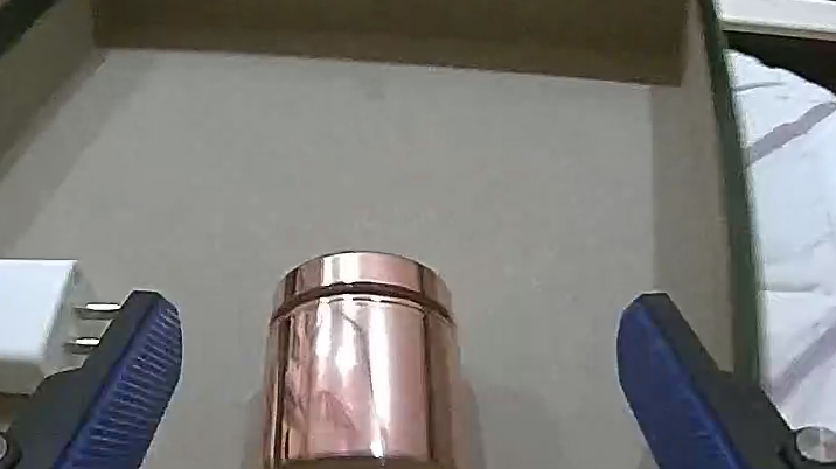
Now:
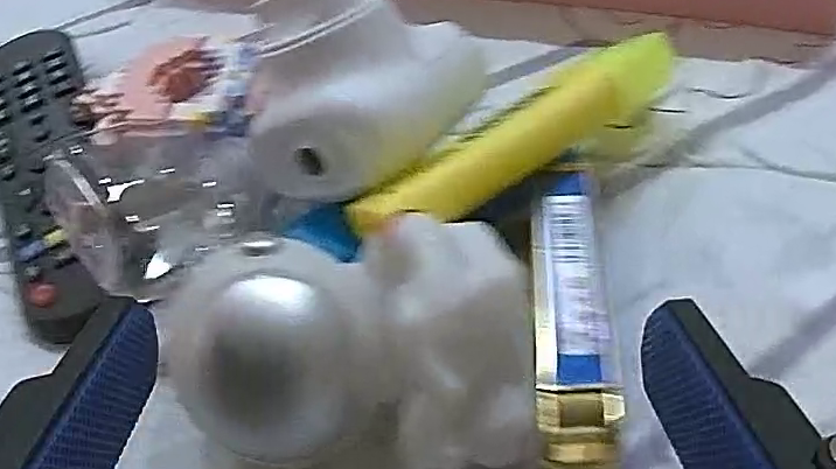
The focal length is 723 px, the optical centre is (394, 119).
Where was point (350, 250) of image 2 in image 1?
out of view
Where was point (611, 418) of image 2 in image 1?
out of view
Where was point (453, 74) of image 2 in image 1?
out of view
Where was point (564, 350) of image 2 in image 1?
out of view
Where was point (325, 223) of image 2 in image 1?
out of view
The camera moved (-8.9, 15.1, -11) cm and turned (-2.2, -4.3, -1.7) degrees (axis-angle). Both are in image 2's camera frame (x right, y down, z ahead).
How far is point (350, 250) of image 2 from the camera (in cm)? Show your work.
In image 1: out of view, so can't triangulate
Depth ≈ 16.7 cm
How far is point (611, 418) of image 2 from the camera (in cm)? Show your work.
In image 1: out of view, so can't triangulate
Depth ≈ 12.2 cm
